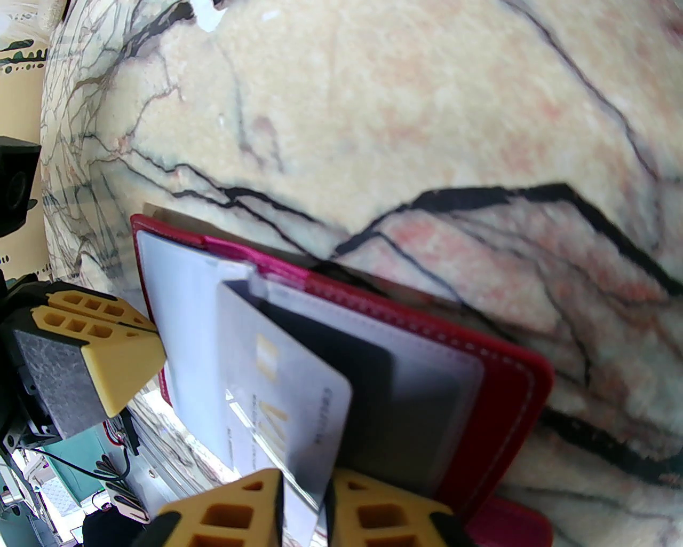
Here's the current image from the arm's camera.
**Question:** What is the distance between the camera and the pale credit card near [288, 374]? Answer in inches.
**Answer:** about 3.2 in

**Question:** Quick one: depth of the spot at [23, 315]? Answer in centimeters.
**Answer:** about 11.6 cm

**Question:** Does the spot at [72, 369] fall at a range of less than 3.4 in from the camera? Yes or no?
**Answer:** no

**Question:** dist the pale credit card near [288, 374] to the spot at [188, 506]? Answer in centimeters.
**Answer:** about 4.0 cm

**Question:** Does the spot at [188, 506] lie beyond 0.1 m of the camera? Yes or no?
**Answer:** no

